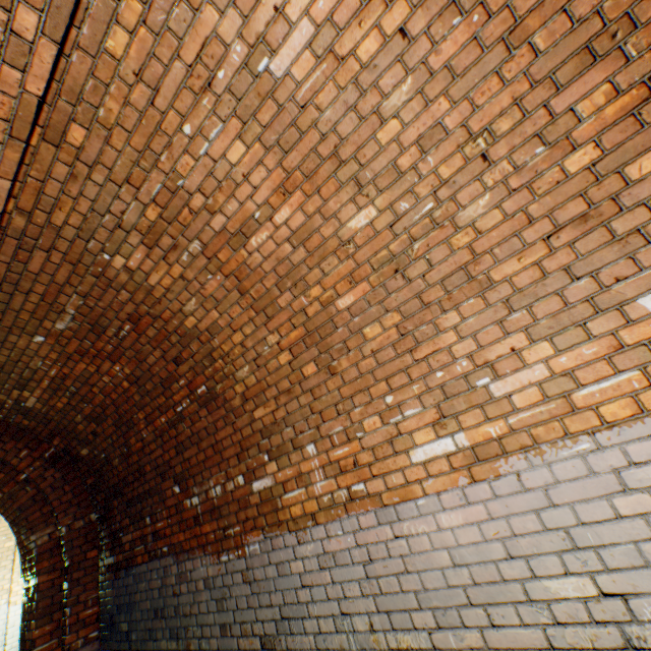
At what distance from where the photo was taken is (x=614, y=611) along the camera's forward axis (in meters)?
1.42

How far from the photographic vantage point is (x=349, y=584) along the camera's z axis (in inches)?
87.0

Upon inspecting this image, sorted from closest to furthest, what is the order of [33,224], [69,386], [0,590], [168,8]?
[168,8] < [33,224] < [69,386] < [0,590]

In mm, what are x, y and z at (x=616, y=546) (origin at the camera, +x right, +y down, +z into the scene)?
(1291, 980, 1441)

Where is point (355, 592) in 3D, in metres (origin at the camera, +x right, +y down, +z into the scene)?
(0.20, 1.78, 2.18)

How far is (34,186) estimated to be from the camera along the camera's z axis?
7.23 ft

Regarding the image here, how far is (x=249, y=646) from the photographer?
269 cm

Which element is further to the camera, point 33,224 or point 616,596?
point 33,224

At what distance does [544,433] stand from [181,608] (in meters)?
3.87

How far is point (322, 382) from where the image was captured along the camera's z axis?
249 cm

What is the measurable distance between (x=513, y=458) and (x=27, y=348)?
454 cm

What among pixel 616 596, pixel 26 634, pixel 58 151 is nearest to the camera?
pixel 616 596

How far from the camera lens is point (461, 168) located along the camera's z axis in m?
1.80

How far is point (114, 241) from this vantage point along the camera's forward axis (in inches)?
101

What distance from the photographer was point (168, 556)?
141 inches

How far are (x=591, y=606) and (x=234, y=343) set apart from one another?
267 cm

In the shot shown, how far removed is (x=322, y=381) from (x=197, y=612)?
8.98 ft

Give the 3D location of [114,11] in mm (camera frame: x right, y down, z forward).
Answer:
(-1040, -1547, 1604)

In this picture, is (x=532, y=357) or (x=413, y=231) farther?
(x=413, y=231)

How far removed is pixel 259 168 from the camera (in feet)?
6.93

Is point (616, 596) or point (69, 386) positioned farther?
point (69, 386)

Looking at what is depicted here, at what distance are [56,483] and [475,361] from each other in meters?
5.84

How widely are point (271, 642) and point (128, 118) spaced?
3.86 m
